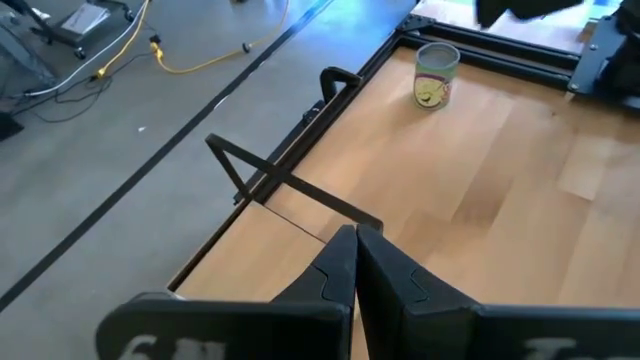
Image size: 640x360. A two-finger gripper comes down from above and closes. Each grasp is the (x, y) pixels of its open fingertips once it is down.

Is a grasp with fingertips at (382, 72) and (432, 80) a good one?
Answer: No

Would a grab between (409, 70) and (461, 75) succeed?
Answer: Yes

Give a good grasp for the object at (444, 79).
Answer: [[408, 73], [462, 76]]

